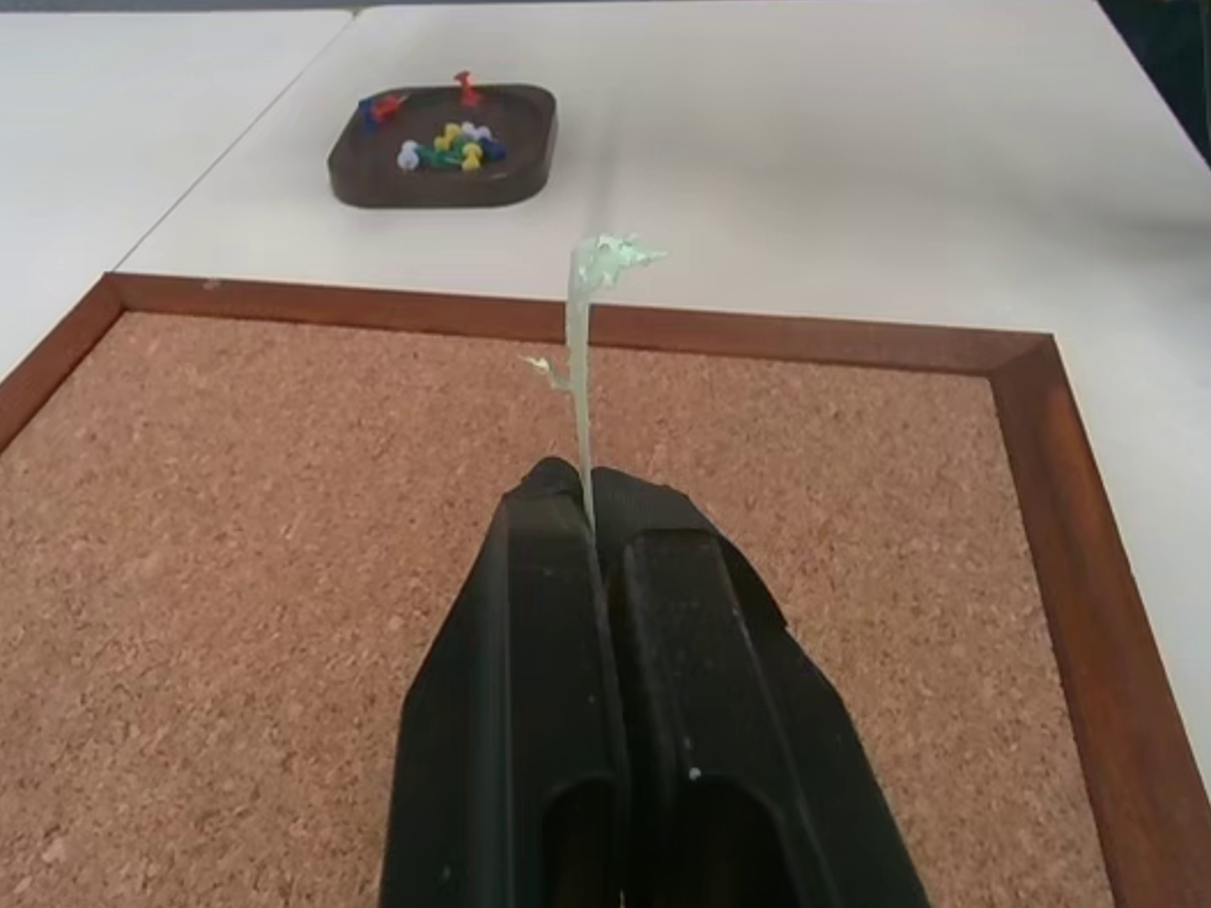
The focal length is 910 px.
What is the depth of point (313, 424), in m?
0.24
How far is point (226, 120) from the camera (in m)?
0.44
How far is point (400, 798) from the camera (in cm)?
5.8
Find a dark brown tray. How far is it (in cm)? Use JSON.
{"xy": [518, 113], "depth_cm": 39.8}
